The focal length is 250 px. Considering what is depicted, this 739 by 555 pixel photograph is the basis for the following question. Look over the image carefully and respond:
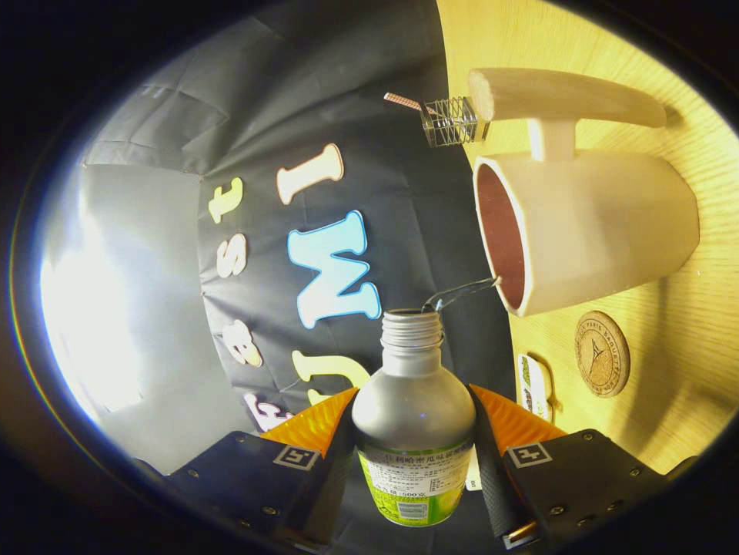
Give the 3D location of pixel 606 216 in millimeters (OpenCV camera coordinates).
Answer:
(87, -29, 61)

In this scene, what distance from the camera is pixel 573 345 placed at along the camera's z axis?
0.18 metres

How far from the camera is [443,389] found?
9.8 cm

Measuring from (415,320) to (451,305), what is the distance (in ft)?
1.76

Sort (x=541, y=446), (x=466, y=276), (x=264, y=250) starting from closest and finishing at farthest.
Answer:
(x=541, y=446), (x=466, y=276), (x=264, y=250)

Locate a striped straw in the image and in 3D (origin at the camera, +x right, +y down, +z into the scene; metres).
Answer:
(404, 102), at (0.036, -0.310, 0.296)

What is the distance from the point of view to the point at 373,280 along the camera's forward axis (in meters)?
0.69

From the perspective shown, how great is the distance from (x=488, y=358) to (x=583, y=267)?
599mm

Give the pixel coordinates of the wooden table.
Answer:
(716,323)

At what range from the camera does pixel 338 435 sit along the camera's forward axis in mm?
90

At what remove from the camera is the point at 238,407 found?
1085 millimetres

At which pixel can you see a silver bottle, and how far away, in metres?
(414, 416), 0.089 metres

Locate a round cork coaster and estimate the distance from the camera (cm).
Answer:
[602,353], 12.5 cm

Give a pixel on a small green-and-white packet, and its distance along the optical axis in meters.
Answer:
[533, 381], 0.282 meters

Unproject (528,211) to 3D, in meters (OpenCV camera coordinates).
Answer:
(0.052, -0.026, 0.070)

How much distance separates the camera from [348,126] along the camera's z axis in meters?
0.73

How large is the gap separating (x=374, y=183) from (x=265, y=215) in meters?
0.43

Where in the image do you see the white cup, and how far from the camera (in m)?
(593, 230), 0.064 m

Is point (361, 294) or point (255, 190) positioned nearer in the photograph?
point (361, 294)

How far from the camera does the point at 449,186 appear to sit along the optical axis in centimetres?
60.5

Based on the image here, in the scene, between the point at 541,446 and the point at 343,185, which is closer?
the point at 541,446

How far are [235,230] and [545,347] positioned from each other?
109.5 cm

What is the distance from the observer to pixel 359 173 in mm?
709
